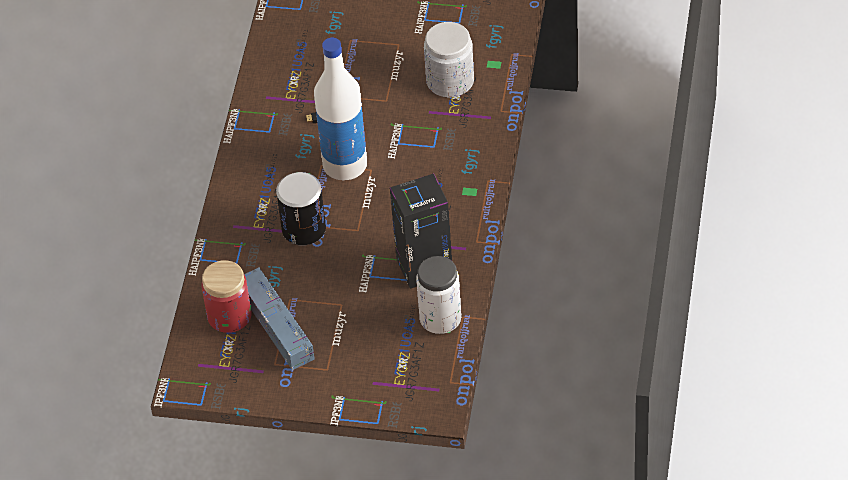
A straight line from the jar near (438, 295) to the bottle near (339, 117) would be 1.2 feet long.
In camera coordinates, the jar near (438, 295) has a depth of 14.8 feet.
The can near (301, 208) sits 15.2 feet from the camera.
